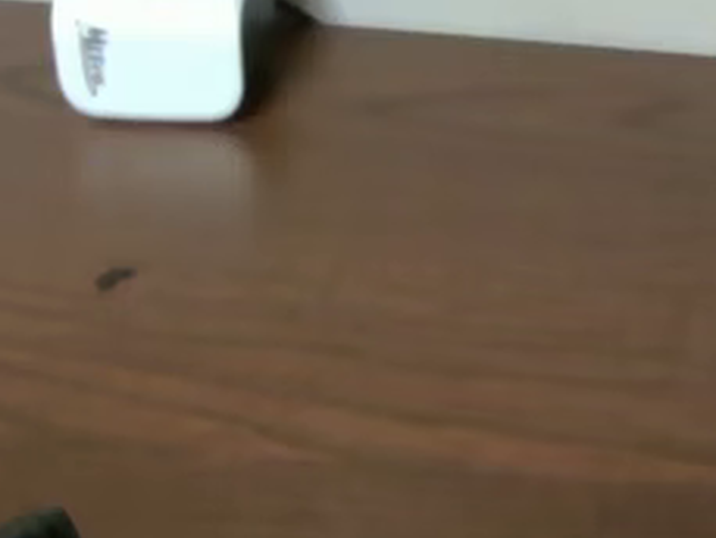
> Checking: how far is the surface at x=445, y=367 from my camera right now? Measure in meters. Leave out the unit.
0.358
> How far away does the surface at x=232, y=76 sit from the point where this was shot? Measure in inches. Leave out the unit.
19.8
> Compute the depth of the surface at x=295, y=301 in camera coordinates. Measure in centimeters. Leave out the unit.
39.6
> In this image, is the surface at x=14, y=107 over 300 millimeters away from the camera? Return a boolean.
true
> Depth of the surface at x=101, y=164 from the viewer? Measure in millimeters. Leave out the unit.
490
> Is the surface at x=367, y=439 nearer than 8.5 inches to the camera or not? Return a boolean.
false
